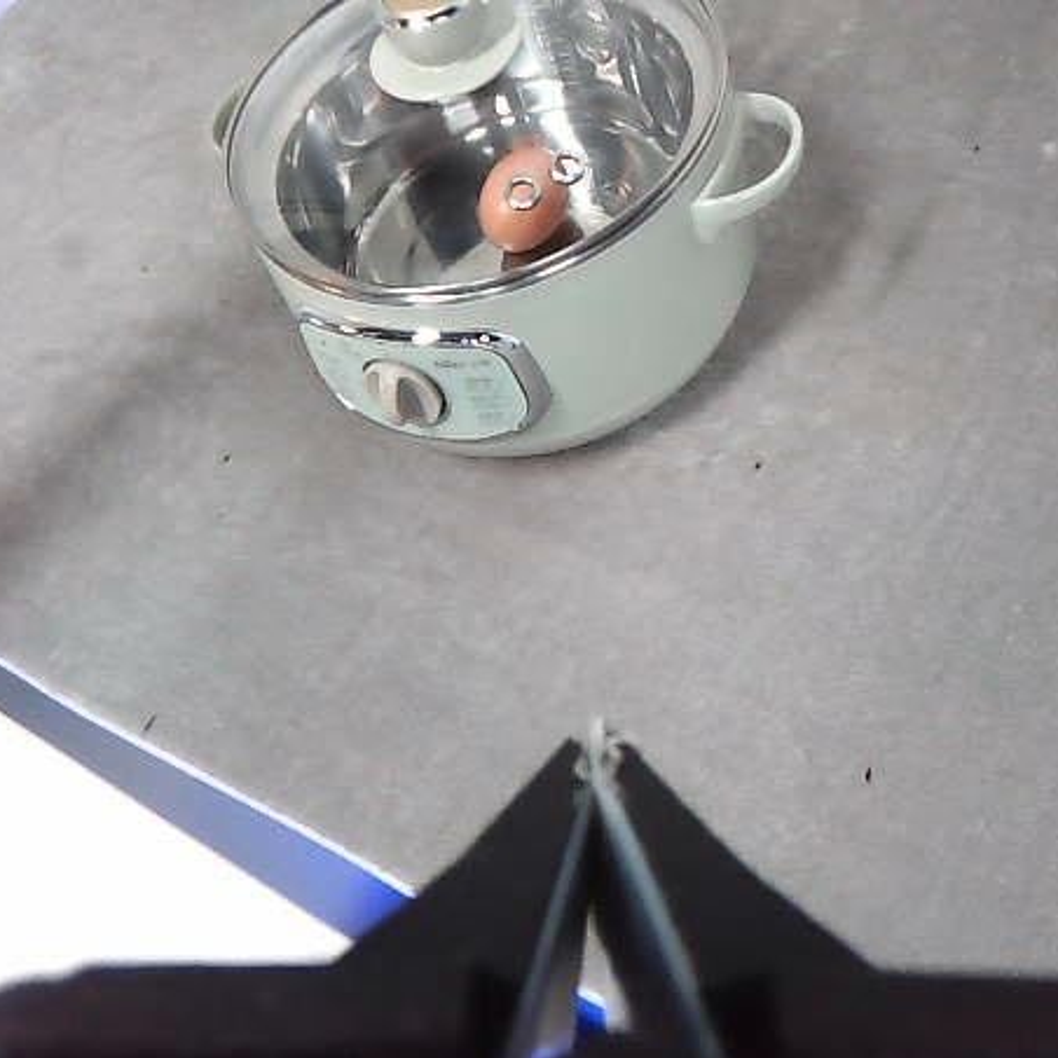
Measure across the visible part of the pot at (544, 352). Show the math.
Physical span ≈ 22.9 cm
Opposite edges: (249, 229), (752, 229)
Span in pixels = 752 − 249 = 503 px
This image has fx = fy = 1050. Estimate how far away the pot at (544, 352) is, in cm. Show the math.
Distance from the camera = focal length × physical span / span in pixels = 1050 × 22.9 / 503 = 47.8 cm
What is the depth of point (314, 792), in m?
0.487
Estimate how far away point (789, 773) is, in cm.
44.9
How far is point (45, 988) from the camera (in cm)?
5.6
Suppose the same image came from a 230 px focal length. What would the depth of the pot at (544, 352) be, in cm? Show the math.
Distance from the camera = focal length × physical span / span in pixels = 230 × 22.9 / 503 = 10.5 cm
